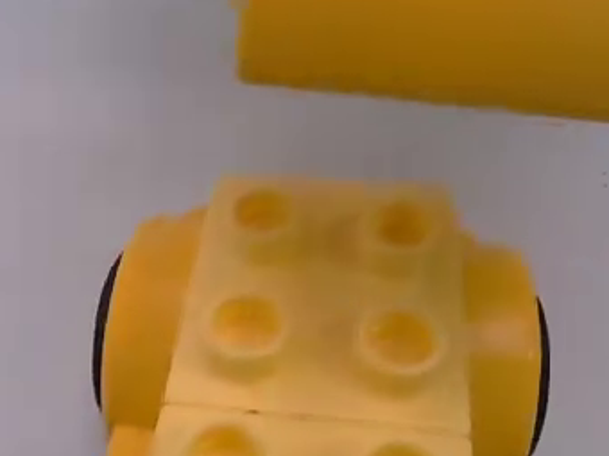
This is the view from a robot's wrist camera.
Prompt: What depth does the camera see the surface at column 398, row 195 at in inches? Digits only.
Response: 3.5

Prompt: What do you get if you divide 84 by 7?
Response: Dividing 84 by 7 gives 12.

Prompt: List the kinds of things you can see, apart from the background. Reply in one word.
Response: Blocks

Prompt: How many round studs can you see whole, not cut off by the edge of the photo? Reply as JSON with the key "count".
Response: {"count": 4}

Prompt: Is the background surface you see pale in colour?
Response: Yes, it's pale.

Prompt: I'm trying to figure out how much farther back the surface at column 149, row 88 is than the surface at column 600, row 283. Any idea in inches? Digits only.
Response: 1.4

